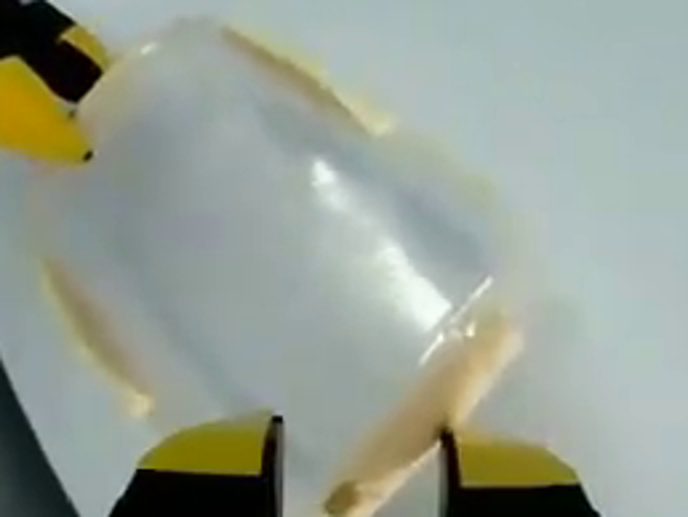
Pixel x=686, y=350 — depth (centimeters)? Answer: around 17.2 cm
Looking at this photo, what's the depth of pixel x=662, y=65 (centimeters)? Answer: around 20.5 cm
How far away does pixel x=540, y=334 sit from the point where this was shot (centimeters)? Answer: around 19.3 cm
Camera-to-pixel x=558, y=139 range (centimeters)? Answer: around 21.3 cm
